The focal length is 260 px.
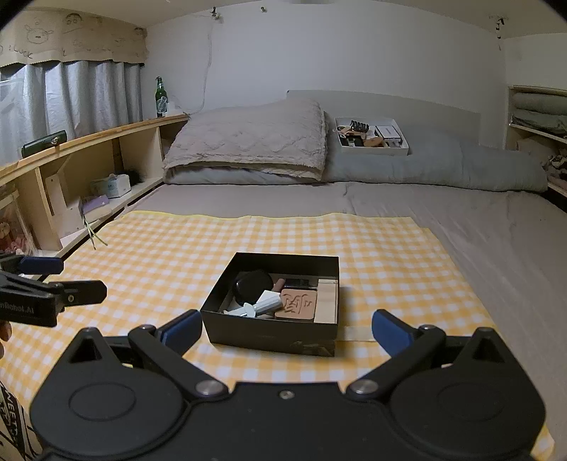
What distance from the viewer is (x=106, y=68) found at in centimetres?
86.6

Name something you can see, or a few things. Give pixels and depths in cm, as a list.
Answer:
- wooden shelf [88,170]: 88.8 cm
- brown carved block [297,302]: 44.5 cm
- wooden block [327,300]: 44.9 cm
- green bottle [161,98]: 121.4 cm

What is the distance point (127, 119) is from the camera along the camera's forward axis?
114.5cm

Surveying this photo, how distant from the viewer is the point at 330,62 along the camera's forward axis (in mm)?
1149

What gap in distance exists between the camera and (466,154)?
1.059 m

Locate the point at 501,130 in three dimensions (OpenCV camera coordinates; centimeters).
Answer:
(137.3, -74.7, 117.3)

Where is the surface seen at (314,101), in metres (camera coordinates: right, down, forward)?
(0.118, -0.705, 1.159)

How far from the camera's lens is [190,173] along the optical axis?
1.094m

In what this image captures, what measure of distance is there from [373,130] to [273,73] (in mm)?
614

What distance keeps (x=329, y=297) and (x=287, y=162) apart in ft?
2.386

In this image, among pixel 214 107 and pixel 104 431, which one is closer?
pixel 104 431

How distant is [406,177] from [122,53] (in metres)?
1.634

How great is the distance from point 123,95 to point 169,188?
68.7 centimetres

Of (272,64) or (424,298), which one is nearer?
(424,298)

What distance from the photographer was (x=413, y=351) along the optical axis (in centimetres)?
7.0

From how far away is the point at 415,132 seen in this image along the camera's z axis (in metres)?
1.169

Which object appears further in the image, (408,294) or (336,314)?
(408,294)

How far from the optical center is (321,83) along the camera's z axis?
121.6 centimetres
